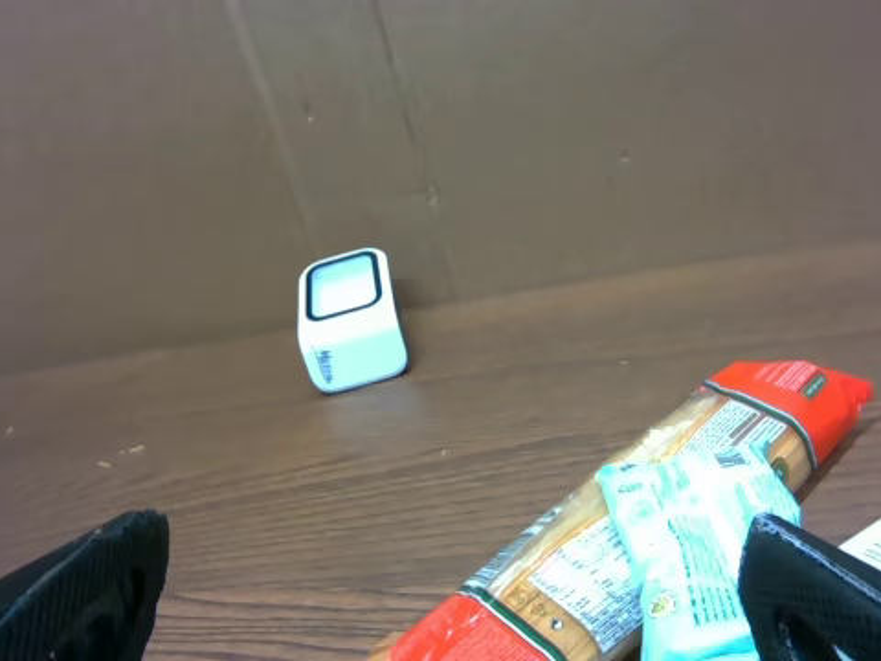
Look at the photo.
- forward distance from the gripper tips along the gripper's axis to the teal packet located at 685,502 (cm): 13.1
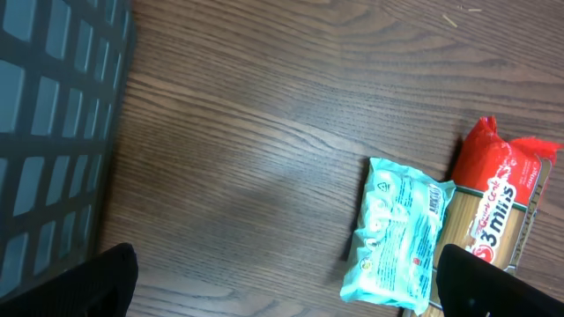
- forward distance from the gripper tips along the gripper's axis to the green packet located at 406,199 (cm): 13.9
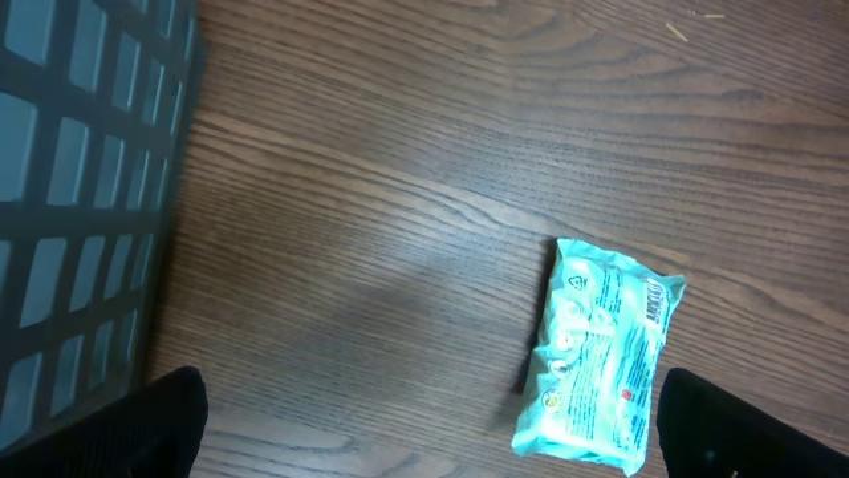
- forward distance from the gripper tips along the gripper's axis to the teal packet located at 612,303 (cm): 13.8
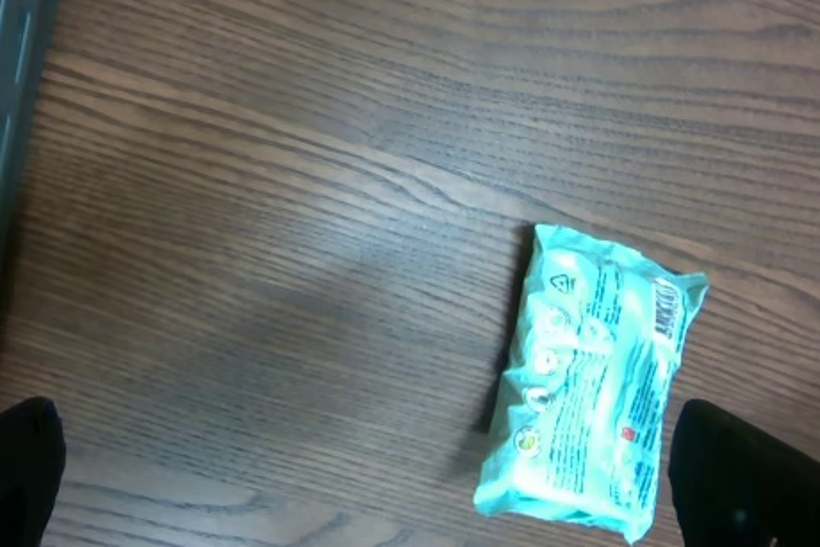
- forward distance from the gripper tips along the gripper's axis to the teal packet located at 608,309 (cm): 13.9
